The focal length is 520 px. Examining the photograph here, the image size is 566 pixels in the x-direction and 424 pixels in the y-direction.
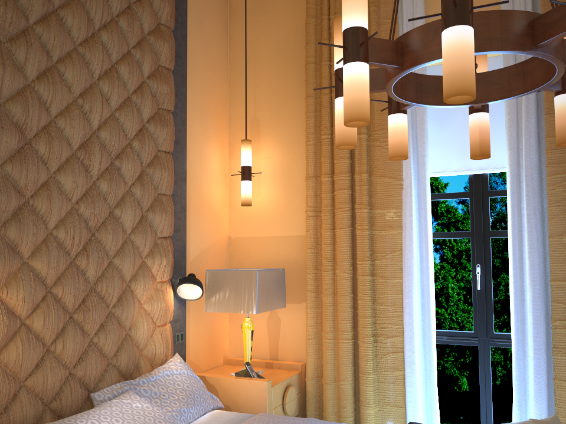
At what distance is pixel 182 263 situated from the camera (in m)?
3.74

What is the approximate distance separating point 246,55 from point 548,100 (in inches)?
94.8

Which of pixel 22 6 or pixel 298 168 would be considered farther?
pixel 298 168

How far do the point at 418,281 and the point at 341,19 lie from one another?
84.6 inches

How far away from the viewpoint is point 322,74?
401 centimetres

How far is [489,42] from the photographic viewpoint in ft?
5.36

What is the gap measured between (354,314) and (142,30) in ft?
7.98

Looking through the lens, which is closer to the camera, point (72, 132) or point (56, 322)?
point (56, 322)

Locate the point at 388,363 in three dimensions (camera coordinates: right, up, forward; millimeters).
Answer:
(752, -1080, 3699)

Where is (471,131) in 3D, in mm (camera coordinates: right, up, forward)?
(844, 362, 2350)

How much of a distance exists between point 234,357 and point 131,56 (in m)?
2.49

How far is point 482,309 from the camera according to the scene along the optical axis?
3.82m

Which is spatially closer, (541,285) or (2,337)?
(2,337)

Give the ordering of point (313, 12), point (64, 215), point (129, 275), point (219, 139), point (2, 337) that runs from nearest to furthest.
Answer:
point (2, 337)
point (64, 215)
point (129, 275)
point (313, 12)
point (219, 139)

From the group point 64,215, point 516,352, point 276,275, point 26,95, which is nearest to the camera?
point 26,95

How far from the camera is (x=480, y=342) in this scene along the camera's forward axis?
383 centimetres

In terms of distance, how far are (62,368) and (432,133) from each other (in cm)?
302

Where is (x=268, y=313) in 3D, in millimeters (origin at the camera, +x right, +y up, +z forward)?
(-121, -830, 4262)

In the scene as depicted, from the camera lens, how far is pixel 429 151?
4.06 m

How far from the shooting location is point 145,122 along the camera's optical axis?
3428mm

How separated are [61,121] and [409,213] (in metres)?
2.31

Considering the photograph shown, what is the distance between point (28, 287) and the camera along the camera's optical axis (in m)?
2.50

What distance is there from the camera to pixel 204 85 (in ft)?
13.9
